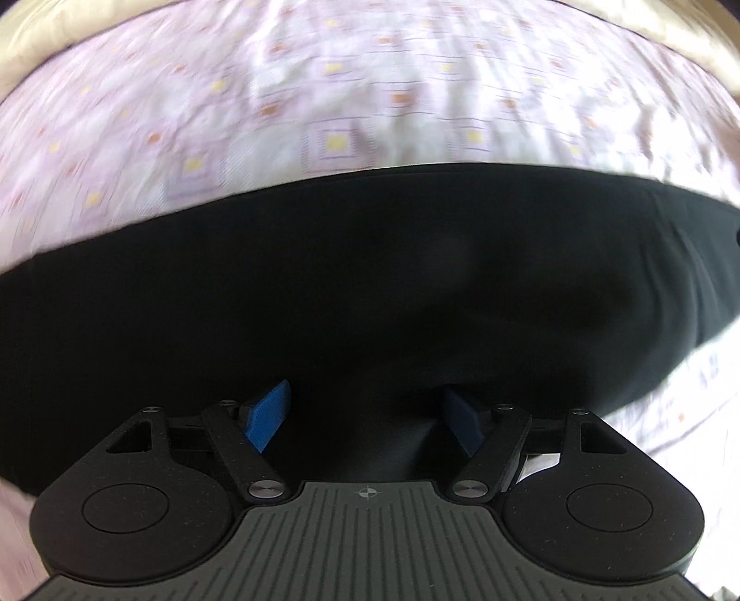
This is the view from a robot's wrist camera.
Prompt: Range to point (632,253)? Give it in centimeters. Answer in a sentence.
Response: The estimated depth of point (632,253) from the camera is 17.0 cm.

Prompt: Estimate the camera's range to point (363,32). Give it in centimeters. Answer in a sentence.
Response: Point (363,32) sits 22.0 cm from the camera.

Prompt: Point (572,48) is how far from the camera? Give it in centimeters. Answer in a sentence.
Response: Point (572,48) lies at roughly 25.6 cm from the camera.

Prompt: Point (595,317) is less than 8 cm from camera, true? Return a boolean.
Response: false

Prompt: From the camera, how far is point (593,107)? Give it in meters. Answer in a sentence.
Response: From the viewpoint of this photo, point (593,107) is 0.223 m away.

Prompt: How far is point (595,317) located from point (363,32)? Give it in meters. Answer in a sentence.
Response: The straight-line distance between point (595,317) and point (363,32) is 0.278 m.

